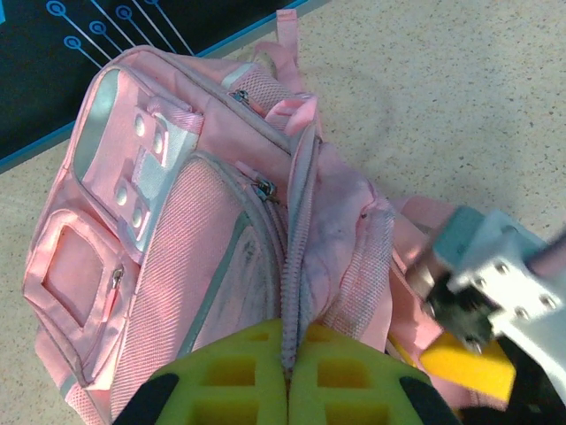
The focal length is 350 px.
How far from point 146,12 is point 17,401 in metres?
0.486

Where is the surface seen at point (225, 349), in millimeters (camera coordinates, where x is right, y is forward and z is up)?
(-12, 73, -29)

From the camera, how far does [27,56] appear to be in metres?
0.405

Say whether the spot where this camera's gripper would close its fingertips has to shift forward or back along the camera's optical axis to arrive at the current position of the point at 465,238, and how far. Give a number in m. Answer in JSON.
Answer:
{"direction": "forward", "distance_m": 0.036}

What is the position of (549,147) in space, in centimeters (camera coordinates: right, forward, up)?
(25.1, 32.0, 6.1)

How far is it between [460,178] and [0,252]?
584 millimetres

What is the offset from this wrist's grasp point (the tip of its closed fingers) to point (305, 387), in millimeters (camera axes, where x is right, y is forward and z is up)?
(3, -33, 4)

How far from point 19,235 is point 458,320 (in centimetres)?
54.6

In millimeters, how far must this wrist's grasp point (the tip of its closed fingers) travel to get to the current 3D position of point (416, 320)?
194

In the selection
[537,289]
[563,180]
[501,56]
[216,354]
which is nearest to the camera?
[216,354]

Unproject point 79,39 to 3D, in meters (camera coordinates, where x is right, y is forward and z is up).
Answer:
(-0.244, 0.408, 0.207)

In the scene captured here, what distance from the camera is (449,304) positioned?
127mm

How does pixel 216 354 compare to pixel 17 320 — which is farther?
pixel 17 320

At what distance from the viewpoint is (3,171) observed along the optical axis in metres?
0.522

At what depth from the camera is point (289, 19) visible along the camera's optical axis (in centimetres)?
43.2

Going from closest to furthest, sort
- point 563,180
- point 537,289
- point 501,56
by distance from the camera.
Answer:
1. point 537,289
2. point 563,180
3. point 501,56

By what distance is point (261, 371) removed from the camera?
2.57 inches

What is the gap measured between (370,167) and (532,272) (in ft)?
0.818

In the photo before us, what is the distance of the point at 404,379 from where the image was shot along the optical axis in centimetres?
6.2

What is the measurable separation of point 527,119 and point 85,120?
423 mm

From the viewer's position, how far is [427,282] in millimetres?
130

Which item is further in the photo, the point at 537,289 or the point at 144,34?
the point at 144,34

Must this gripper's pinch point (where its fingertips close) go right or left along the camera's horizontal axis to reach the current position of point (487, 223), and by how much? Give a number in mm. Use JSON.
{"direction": "right", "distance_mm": 79}

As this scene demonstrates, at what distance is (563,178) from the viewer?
1.020ft

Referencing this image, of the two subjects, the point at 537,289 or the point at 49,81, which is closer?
the point at 537,289

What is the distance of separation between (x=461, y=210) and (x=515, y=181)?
0.778ft

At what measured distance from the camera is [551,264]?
0.389 feet
